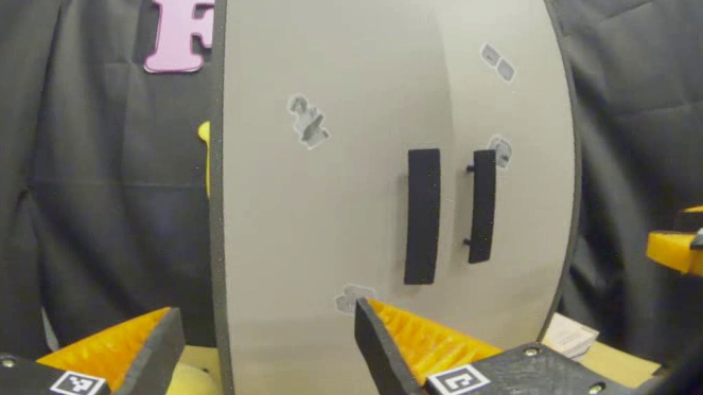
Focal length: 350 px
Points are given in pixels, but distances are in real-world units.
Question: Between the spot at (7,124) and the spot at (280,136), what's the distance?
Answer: It's about 84.1cm.

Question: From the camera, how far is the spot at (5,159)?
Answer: The camera is 52.1cm from the spot at (5,159).

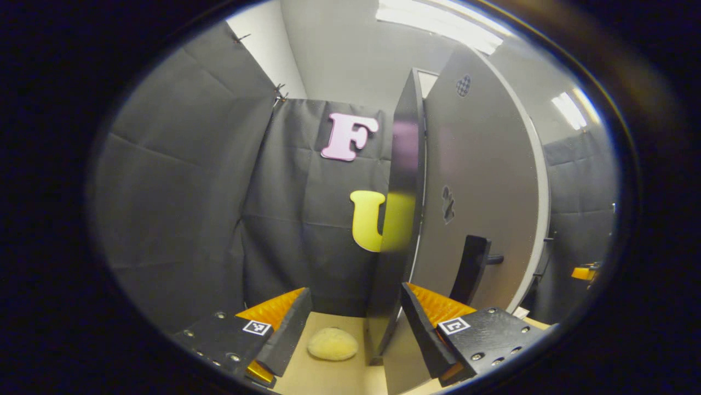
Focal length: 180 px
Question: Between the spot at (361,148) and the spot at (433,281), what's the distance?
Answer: It's about 82.4cm.

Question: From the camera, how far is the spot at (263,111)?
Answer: The camera is 80.7cm from the spot at (263,111).

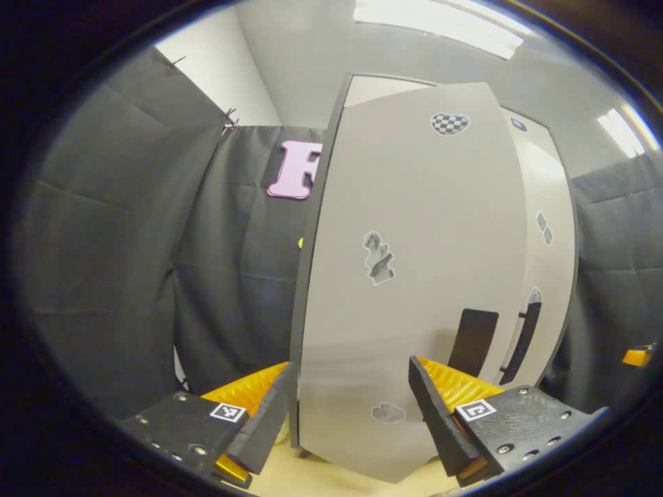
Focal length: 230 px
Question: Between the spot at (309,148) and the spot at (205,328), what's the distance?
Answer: It's about 101.4cm.

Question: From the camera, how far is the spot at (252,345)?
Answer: The camera is 78.9cm from the spot at (252,345).

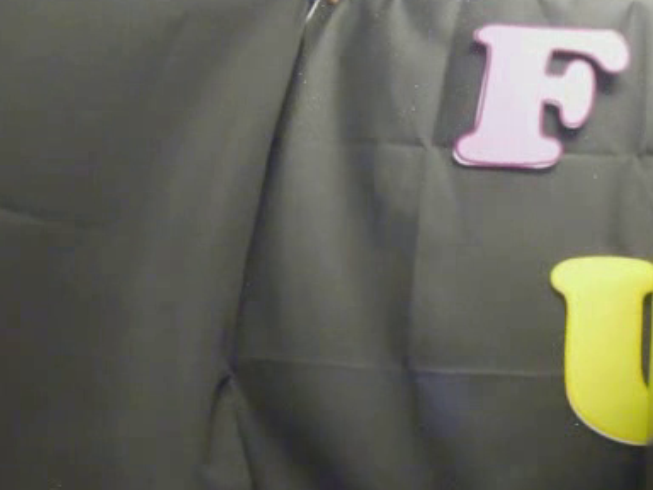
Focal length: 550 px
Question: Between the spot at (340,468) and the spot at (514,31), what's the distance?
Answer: It's about 93.3cm.

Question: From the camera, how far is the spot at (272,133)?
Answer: The camera is 105.3cm from the spot at (272,133).

